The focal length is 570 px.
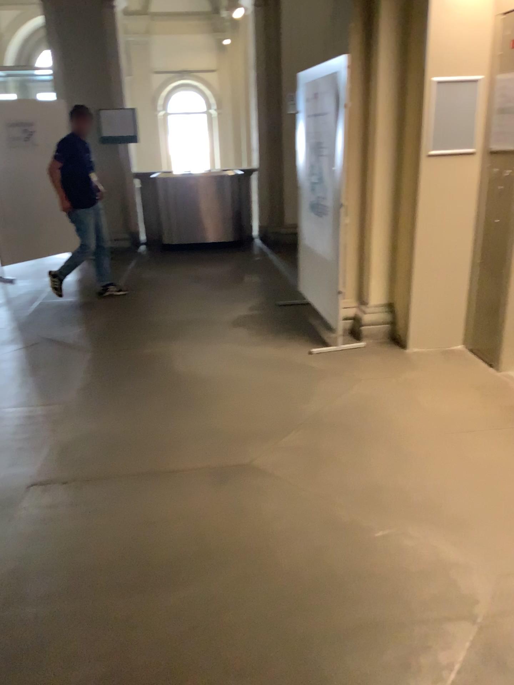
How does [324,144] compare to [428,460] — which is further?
[324,144]

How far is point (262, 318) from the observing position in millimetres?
4848

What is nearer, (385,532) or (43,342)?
(385,532)

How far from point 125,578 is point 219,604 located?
0.38 m

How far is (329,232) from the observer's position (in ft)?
14.5

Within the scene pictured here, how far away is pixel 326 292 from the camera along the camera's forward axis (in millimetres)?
4578

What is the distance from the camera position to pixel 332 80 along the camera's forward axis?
13.4ft

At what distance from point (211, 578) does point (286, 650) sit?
0.40m

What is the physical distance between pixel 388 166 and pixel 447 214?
1.83 ft

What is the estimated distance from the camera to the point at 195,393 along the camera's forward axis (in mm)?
3531

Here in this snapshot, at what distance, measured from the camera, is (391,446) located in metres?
2.87

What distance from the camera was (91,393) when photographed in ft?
11.8

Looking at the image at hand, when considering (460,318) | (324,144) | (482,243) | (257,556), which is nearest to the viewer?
(257,556)

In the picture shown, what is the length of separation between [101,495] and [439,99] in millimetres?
3000

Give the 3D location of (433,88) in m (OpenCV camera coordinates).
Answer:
(1.07, -1.54, 3.48)

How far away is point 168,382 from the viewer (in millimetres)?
3697

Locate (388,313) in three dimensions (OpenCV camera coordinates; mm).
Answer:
(981, -207, 4285)

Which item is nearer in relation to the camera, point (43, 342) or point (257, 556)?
point (257, 556)

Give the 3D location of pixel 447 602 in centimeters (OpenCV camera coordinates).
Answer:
(64, 89, 193)

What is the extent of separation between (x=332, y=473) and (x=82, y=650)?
4.26ft

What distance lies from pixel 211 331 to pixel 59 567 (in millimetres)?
2641

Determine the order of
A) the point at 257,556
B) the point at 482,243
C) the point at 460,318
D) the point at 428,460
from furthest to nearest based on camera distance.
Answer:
1. the point at 460,318
2. the point at 482,243
3. the point at 428,460
4. the point at 257,556

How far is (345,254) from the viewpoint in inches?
169
